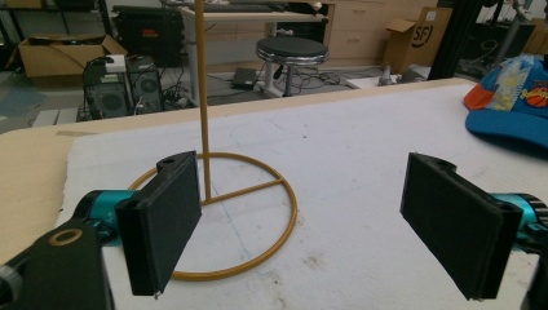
Relative to the camera, point <297, 54> sits at a depth of 1105 millimeters.
The camera sees point <453, 39> at a depth of 1460 millimeters.
The actual distance between point <297, 54> and point <453, 39> is close to 944 millimeters.
The z-distance from the camera to point <243, 292> is 189 millimeters.
From where the picture was taken, point <270, 190> is about 281 millimeters away.
